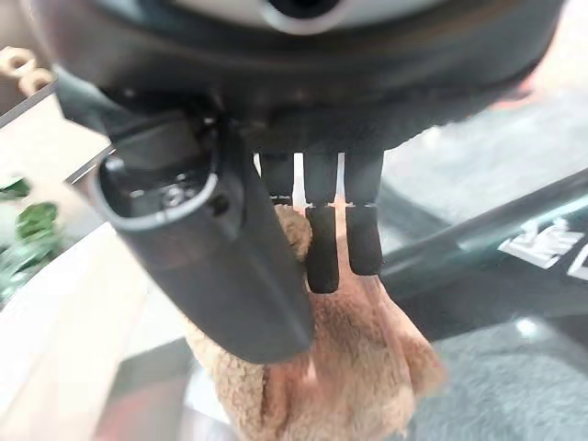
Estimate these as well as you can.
- From where the camera sits, does point 339,357 lie nearer than point 348,141? Reply YES or NO.
- NO
- Can you measure point 278,365 to point 348,141 (inches)? Reply in plain English.
- Estimated: 3.0 inches.
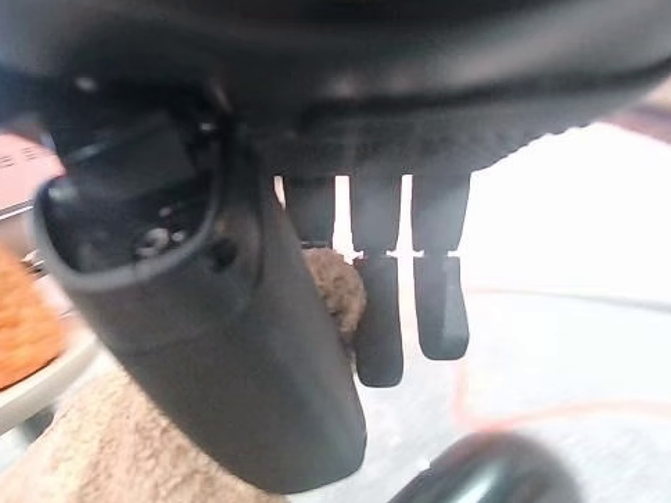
- From where the camera sits, does point 311,330 lie nearer than point 13,491? Reply YES or NO.
- YES
- Can you measure point 352,341 to point 112,409 (inches)? Reply in plain English.
- Estimated: 2.4 inches.
